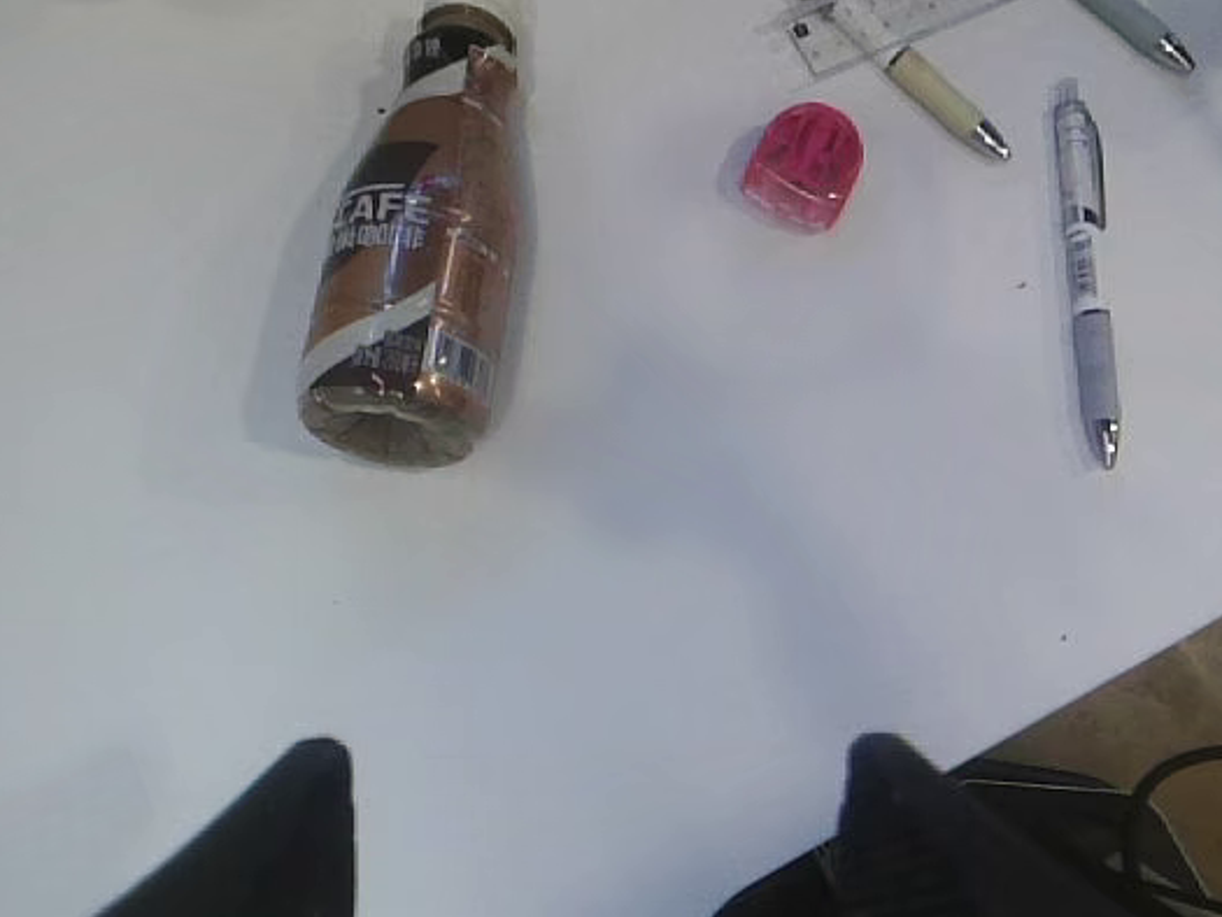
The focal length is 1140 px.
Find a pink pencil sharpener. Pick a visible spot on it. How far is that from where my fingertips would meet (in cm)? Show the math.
Where the fingertips would meet: at (598, 817), depth ≈ 12.0 cm
Pink pencil sharpener: at (804, 168), depth ≈ 39.6 cm
Forward = object depth − fingertip depth = 39.6 − 12.0 = 27.6 cm
Right of the fingertips ≈ 7.6 cm
Down from the fingertips ≈ -15.1 cm
Distance = √(forward² + right² + down²) = √(27.6² + 7.6² + (-15.1)²) = 32.4 cm
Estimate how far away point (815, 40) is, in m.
0.42
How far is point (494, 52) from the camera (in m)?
0.37
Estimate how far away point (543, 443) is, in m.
0.38
